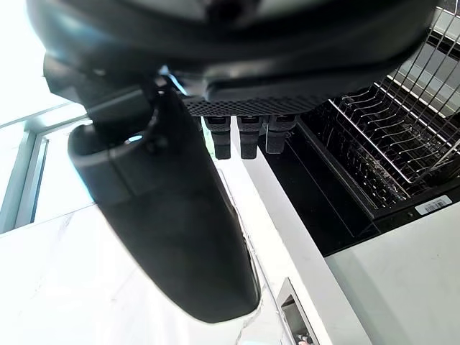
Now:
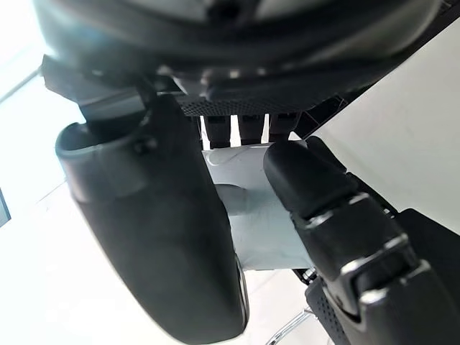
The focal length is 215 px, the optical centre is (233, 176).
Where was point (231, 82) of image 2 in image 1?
on the gripper
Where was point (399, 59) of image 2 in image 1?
on the gripper
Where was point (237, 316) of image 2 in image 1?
on the gripper
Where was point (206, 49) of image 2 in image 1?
on the gripper
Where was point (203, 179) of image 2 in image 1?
on the gripper
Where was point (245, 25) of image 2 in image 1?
on the gripper
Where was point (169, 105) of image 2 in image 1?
on the gripper
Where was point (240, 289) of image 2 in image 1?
on the gripper
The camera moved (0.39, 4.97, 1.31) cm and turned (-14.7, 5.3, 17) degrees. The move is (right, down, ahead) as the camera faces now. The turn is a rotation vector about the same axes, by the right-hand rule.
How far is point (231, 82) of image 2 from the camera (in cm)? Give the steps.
Match in image 1: it moves with the camera, so can't triangulate
Estimated depth ≈ 5.0 cm
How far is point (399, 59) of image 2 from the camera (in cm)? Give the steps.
Match in image 1: it moves with the camera, so can't triangulate
Estimated depth ≈ 4.9 cm
